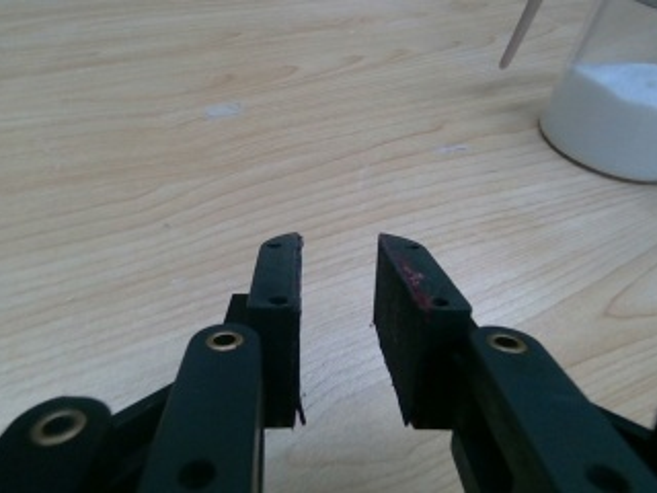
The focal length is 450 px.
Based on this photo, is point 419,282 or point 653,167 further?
point 653,167

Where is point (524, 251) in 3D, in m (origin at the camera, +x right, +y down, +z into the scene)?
(0.081, 0.002, 0.191)

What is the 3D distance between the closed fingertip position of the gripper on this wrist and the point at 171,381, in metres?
0.065

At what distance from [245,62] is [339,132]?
0.319 ft

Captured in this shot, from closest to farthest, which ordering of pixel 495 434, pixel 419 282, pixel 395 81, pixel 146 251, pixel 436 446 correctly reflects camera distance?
1. pixel 495 434
2. pixel 419 282
3. pixel 436 446
4. pixel 146 251
5. pixel 395 81

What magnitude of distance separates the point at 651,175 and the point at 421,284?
8.03 inches

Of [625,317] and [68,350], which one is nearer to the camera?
[68,350]

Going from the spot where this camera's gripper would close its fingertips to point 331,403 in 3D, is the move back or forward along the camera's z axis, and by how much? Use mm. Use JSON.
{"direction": "forward", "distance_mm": 23}

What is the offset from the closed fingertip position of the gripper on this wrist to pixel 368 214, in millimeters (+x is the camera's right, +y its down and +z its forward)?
(16, -22, 84)

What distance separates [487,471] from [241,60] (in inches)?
11.20

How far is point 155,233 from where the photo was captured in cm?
17.7

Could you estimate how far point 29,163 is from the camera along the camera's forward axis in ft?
0.657

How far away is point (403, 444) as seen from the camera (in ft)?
0.429

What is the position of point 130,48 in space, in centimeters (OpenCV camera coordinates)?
(-13.4, -13.4, 29.0)

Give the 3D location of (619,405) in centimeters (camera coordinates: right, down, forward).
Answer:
(9.1, 5.0, 14.6)

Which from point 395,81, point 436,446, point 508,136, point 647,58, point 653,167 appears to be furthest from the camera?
point 395,81

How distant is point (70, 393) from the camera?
129 mm

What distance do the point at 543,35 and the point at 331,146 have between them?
0.243 m

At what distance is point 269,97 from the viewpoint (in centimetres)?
26.0

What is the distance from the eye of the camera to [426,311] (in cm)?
7.4

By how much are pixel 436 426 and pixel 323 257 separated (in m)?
0.103

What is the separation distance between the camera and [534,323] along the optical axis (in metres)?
0.166

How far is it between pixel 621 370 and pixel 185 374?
153 mm

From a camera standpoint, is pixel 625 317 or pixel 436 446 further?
pixel 625 317

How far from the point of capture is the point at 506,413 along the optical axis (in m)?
0.058

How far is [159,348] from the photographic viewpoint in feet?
0.469

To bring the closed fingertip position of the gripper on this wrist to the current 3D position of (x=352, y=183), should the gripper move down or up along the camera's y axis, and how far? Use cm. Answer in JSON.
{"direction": "up", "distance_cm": 3.7}
